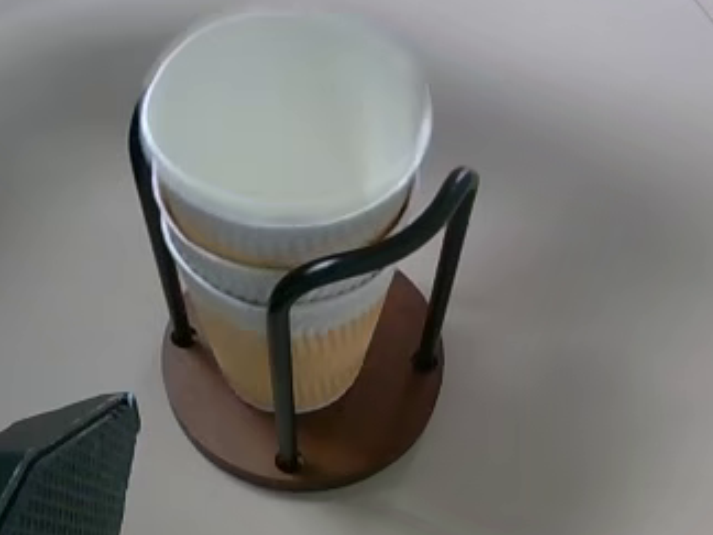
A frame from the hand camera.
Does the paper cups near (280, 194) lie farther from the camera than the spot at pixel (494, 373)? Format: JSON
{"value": false}
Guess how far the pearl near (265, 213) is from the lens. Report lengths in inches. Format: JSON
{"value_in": null}
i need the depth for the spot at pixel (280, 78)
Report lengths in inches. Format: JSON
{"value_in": 8.4}
